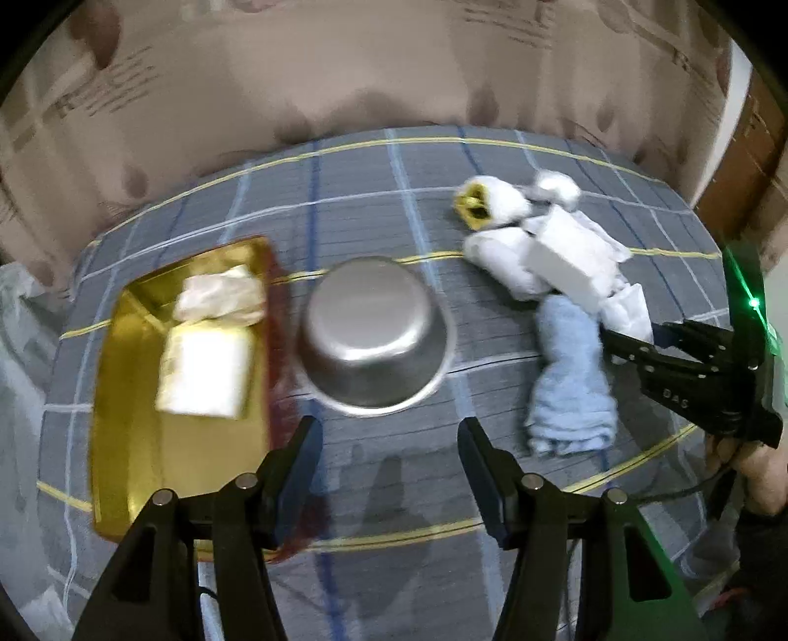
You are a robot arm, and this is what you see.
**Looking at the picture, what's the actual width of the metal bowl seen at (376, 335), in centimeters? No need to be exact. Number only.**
11

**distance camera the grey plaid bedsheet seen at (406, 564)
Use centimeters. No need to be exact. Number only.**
15

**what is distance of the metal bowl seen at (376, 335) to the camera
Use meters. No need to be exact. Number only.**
0.18

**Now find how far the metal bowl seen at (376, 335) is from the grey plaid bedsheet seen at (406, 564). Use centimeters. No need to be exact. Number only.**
15

